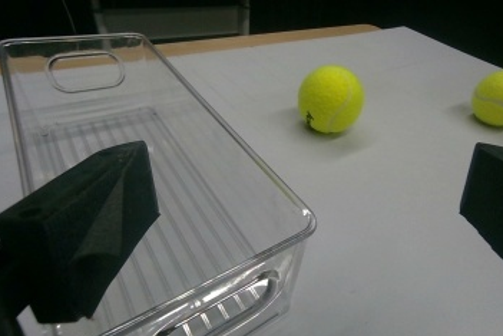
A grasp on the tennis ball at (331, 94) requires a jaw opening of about 6.2 centimeters.
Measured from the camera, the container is 28.6 centimeters away.
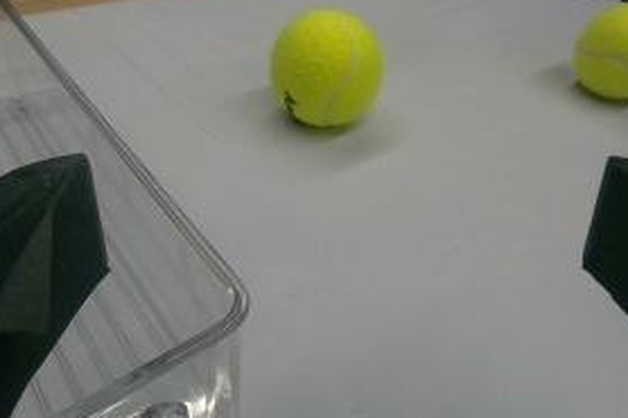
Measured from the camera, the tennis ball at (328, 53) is 26.1 centimeters away.
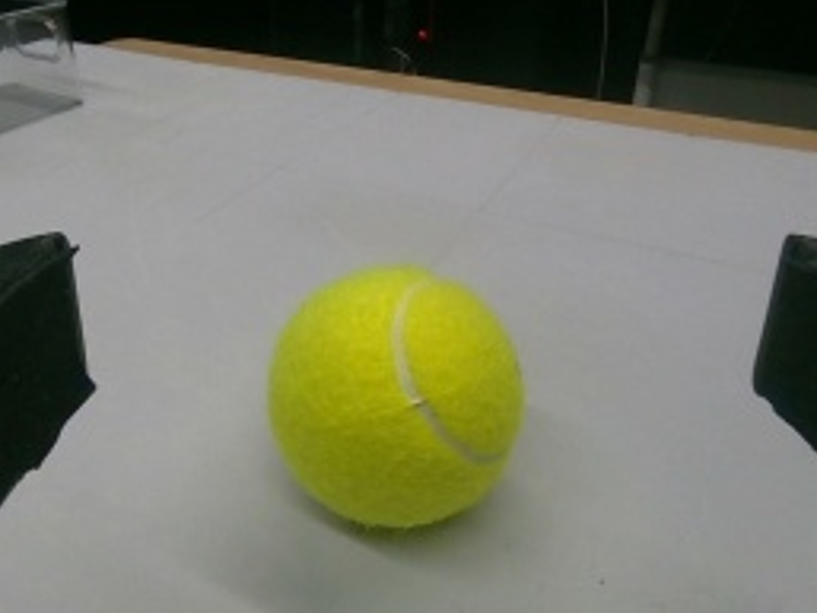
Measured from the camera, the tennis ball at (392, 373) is 15.3 centimeters away.
